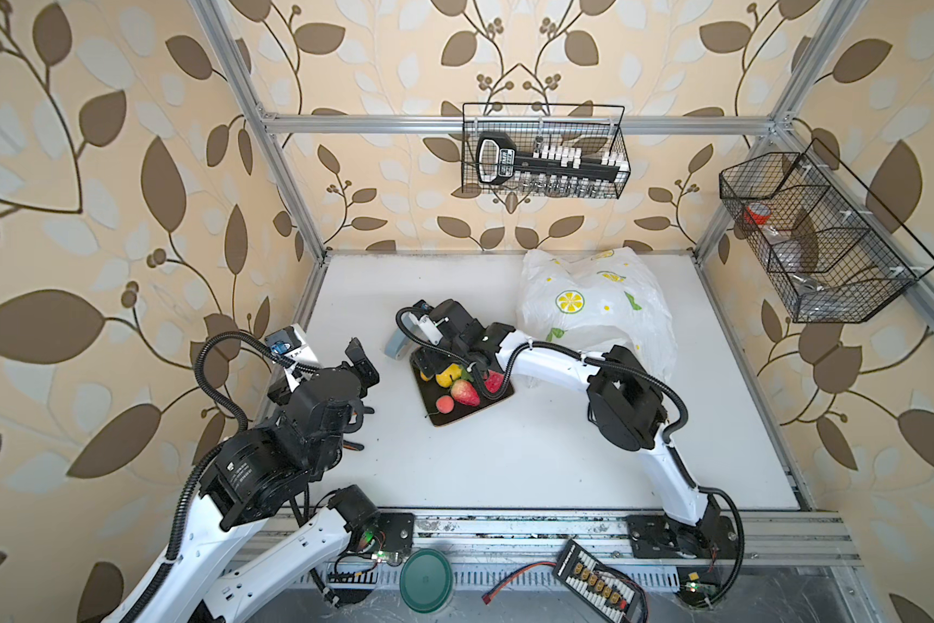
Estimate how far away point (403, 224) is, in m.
1.19
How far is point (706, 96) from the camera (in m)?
0.90
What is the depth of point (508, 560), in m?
0.73
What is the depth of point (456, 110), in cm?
91.6
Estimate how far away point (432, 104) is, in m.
0.91
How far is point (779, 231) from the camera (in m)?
0.84
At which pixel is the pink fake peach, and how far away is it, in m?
(445, 403), 0.884 m
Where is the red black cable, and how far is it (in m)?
(513, 575), 0.715 m
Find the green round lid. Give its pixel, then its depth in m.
(426, 580), 0.625 m
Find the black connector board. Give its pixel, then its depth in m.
(592, 580), 0.694 m
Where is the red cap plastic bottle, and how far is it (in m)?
(783, 247), 0.714 m
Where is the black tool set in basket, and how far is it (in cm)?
(498, 162), 86.1 cm
